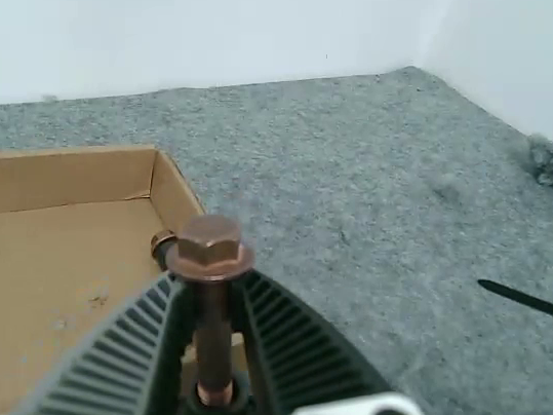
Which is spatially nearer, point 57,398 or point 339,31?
point 57,398

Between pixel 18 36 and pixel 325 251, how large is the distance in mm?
272

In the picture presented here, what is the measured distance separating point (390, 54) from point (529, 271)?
1.185 feet

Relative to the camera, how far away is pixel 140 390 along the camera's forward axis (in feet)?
0.269

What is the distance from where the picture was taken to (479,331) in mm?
301

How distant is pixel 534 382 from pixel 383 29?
0.442 m

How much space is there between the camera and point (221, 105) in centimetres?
44.8

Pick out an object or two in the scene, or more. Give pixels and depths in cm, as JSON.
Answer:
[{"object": "bolt", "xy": [207, 275], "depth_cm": 11.0}]

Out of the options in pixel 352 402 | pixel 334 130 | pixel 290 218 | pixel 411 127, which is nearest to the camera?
pixel 352 402

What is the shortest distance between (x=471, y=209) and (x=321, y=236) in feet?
0.531

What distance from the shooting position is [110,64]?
0.391 metres

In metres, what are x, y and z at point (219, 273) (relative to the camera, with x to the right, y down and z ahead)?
(-0.014, 0.016, 0.111)

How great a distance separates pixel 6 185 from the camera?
0.838 feet

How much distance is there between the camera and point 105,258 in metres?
0.264

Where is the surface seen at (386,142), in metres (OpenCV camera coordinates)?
(0.110, -0.066, 0.474)

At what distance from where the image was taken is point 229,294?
0.377ft

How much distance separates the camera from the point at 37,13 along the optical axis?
0.334 metres

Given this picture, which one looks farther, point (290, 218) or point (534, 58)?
point (534, 58)
